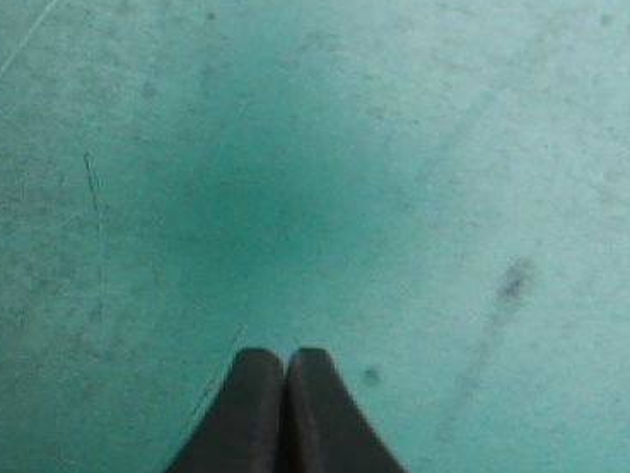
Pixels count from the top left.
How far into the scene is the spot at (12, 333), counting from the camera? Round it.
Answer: about 18 cm
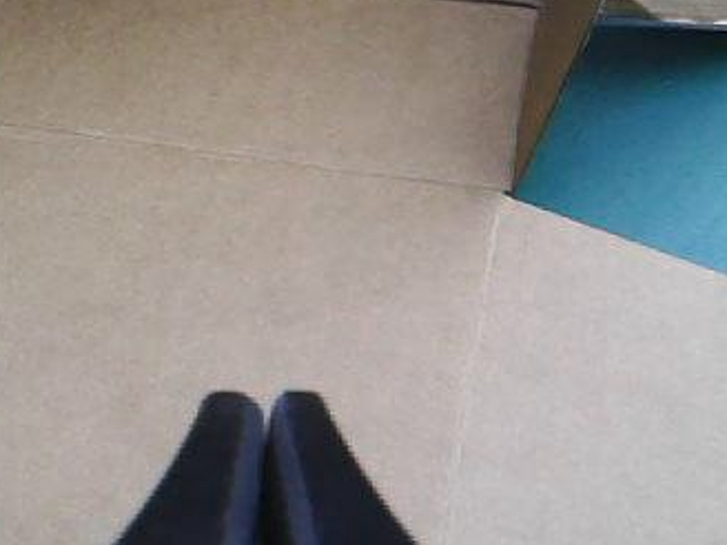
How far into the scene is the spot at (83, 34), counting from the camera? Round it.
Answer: about 42 cm
